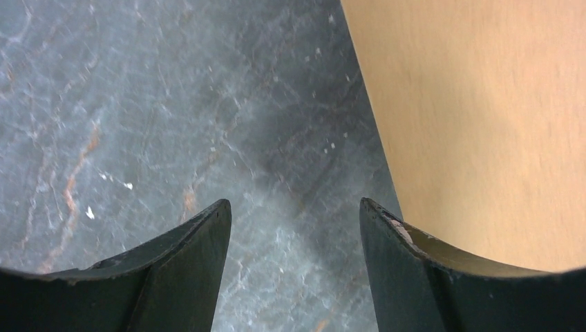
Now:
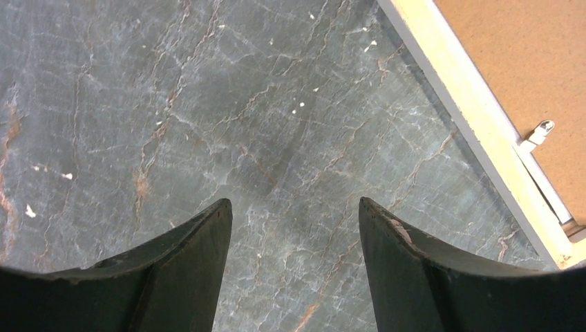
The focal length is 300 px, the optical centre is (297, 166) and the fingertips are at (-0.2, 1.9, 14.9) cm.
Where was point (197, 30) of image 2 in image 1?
[255, 80]
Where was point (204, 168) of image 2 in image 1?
[245, 190]
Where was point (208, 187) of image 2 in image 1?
[246, 206]
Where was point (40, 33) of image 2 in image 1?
[131, 71]
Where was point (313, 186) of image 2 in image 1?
[335, 214]
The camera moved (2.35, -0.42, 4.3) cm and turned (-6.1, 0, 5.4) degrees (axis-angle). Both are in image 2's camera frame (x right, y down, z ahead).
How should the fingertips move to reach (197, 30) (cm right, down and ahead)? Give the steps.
Same point in image 1: (255, 80)
Lens distortion: small
With the camera's turn undone = (255, 80) rotated by (6.1, 0, -5.4) degrees = (244, 49)
Shift in x = 244 - 197 = 47 px
Pixels from centre = 244 - 297 = -53 px
Depth = (focal length * move right - pixels from centre * move ahead) / shift = (300 * 2.35 - (-53) * 4.3) / 47 = (705 - (-227.9)) / 47 = 932.9 / 47 = 19.8 cm
Right of the camera = (x - centre x) * depth / focal length = (197 - 297) * 19.8 / 300 = -6.6 cm
Down from the camera = (y - centre y) * depth / focal length = (30 - 166) * 19.8 / 300 = -9.0 cm
From the fingertips = (right, down, depth) - fingertips = (-6.6, -9.0, 19.8) - (-0.2, 1.9, 14.9) = (-6.4, -10.9, 4.9) cm
Would closing now pinch that exact spot? no
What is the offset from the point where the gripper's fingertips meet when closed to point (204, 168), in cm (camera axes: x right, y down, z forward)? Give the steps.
Same point in image 1: (245, 190)
Lens distortion: small
With the camera's turn undone = (245, 190) rotated by (6.1, 0, -5.4) degrees = (246, 163)
Shift in x = 246 - 204 = 42 px
Pixels from centre = 246 - 297 = -51 px
Depth = (focal length * move right - pixels from centre * move ahead) / shift = (300 * 2.35 - (-51) * 4.3) / 42 = (705 - (-219.3)) / 42 = 924.3 / 42 = 22.0 cm
Right of the camera = (x - centre x) * depth / focal length = (204 - 297) * 22.0 / 300 = -6.8 cm
Down from the camera = (y - centre y) * depth / focal length = (168 - 166) * 22.0 / 300 = 0.1 cm
From the fingertips = (right, down, depth) - fingertips = (-6.8, 0.1, 22.0) - (-0.2, 1.9, 14.9) = (-6.6, -1.8, 7.1) cm
Would closing now pinch that exact spot? no
